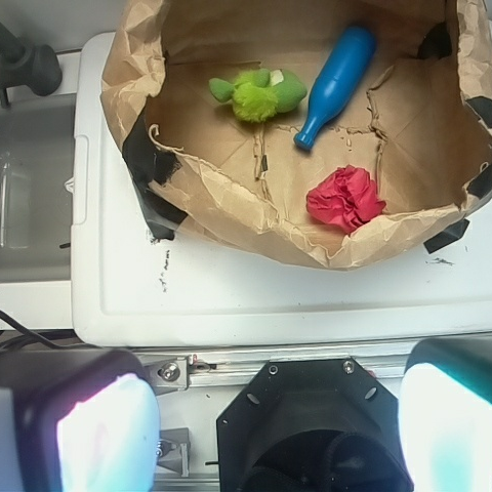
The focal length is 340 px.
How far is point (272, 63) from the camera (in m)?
0.309
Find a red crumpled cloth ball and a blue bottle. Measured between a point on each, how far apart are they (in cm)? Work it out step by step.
Red crumpled cloth ball: at (344, 198), depth ≈ 26.3 cm
Blue bottle: at (334, 72), depth ≈ 28.3 cm
Offset across the image ≈ 11.2 cm
Depth offset = 28.3 − 26.3 = 2.0 cm
Total distance = √(offset across the image² + depth offset²) = √(11.2² + 2.0²) = 11.4 cm
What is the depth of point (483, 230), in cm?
29.5
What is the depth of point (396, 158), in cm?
29.6
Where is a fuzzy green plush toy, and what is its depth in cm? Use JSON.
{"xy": [255, 94], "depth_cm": 26.6}
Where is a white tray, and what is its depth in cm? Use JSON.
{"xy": [294, 297], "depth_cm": 29.2}
